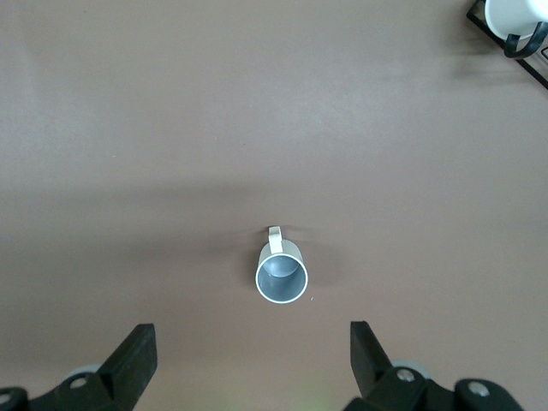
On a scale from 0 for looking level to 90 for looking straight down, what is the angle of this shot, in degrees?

79

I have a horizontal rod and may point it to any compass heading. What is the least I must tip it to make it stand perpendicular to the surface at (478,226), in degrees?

90

